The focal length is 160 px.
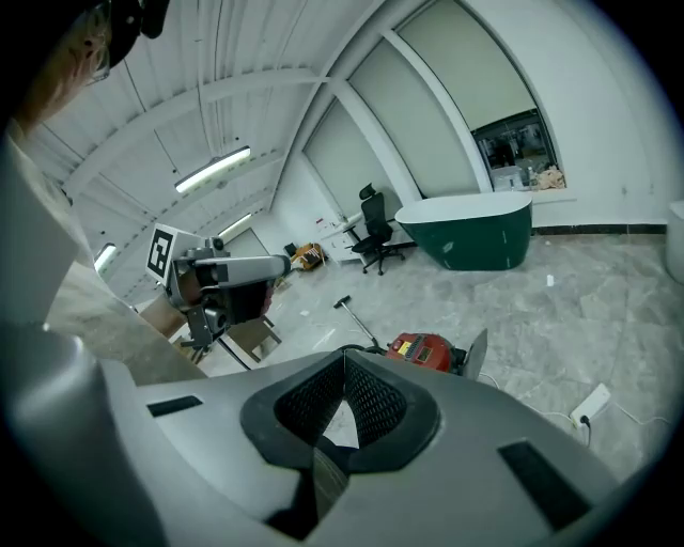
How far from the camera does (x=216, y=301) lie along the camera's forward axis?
0.576ft

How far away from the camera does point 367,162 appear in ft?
7.117

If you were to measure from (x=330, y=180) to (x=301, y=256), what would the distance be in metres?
2.343

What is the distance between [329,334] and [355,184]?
245.3cm

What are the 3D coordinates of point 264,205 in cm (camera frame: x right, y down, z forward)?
(-271.8, -237.4, 506.1)

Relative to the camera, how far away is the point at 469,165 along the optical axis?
126.0 cm

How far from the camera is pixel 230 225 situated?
166.28 inches

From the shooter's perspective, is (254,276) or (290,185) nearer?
(254,276)

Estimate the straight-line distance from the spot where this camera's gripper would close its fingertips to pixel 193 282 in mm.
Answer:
172

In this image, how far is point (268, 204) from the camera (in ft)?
16.892

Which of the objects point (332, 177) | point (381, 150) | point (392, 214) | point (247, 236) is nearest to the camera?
point (381, 150)

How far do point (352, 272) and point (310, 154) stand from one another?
101.57 inches

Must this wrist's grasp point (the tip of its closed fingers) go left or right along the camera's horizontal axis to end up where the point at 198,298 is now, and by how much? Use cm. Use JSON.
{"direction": "left", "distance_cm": 16.4}

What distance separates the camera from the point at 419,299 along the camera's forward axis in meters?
1.402

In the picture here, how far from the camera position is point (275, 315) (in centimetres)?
322.2

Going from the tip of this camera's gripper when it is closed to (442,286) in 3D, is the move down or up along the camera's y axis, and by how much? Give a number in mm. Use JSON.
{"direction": "down", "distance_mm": 68}

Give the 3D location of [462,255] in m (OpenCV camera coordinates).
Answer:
(1.057, -0.159, 1.236)

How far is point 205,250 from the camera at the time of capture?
0.169m

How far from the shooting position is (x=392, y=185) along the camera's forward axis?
2132 mm

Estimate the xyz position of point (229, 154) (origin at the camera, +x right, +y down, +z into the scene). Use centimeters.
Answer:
(-152.0, -160.4, 160.5)

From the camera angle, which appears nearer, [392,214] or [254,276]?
[254,276]

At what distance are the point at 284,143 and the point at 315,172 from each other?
0.902 m

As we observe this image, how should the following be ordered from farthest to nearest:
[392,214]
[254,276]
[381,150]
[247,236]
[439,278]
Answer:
[247,236] → [392,214] → [381,150] → [439,278] → [254,276]

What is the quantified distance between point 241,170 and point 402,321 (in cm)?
361.7

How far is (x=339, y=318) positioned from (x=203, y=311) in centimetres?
178.0

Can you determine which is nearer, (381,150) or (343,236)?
(381,150)

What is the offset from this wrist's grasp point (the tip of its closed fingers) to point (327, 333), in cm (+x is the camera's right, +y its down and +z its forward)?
(-16.2, 62.1, 163.6)
